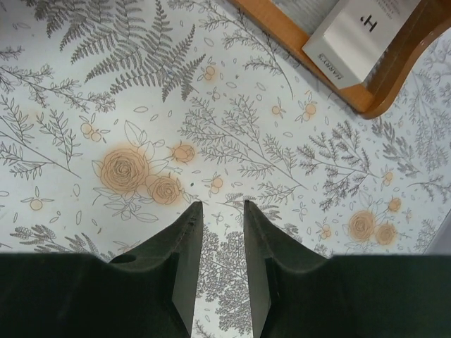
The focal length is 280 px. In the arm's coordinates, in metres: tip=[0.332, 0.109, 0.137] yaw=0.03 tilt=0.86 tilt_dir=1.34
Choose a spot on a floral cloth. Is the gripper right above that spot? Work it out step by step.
Floral cloth: pixel (223, 205)
Going straight down, the gripper lands at: (187, 184)
Gap right in the image ≈ 0.036 m
Gap up in the image ≈ -0.021 m
Image right, in the arm's axes = (cos(yaw), sin(yaw)) = (cos(0.03), sin(0.03)) = (1.000, 0.030)
Image up, in the arm's axes = (-sin(yaw), cos(yaw)) = (-0.030, 1.000)
Move = gap right · image right + gap up · image up = 0.036 · (1.000, 0.030) + (-0.021) · (-0.030, 1.000) = (0.037, -0.020) m
New position = tip + move = (0.332, 0.109) + (0.037, -0.020) = (0.369, 0.089) m
Length of the move = √(0.037² + (-0.020)²) = 0.042 m
Lined up (within 0.02 m)? 0.042 ≥ 0.02, so no
